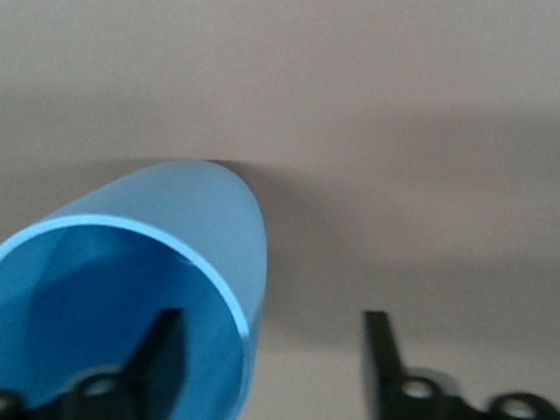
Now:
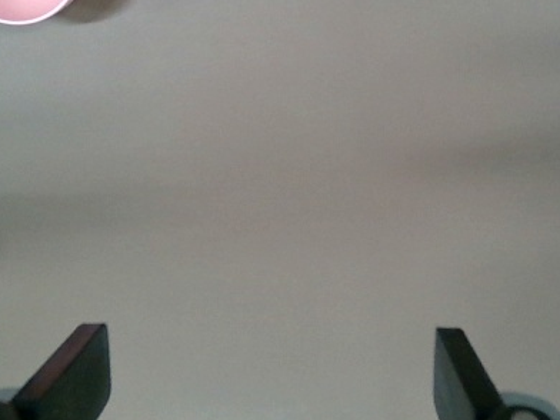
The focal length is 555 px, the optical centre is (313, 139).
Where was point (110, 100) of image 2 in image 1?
out of view
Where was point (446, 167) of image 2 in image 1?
[265, 179]
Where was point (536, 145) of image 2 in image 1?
[454, 158]
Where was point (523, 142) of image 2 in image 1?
[429, 148]
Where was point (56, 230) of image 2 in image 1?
out of view
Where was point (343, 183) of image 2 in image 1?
[52, 180]
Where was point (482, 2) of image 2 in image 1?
out of view
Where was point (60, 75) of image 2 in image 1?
out of view
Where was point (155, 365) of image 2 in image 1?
out of view
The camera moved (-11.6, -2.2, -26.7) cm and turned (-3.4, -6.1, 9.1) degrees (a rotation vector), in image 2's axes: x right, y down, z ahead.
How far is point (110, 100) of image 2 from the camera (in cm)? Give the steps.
In image 1: out of view, so can't triangulate
Depth by eye: about 52.7 cm
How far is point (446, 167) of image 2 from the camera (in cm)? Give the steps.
In image 1: (265, 179)
Lens distortion: small
Without the rotation = (265, 179) rotated by (3.4, 6.1, -9.1) degrees = (328, 148)
Parallax in x = 328 - 446 = -118 px
Pixels from centre = 328 - 313 = 15 px
Depth = (focal length * move right - pixels from centre * move ahead) / parallax = (555 * (-11.6) - 15 * (-26.7)) / (-118) = (-6438 - (-400.5)) / (-118) = -6037.5 / (-118) = 51.2 cm
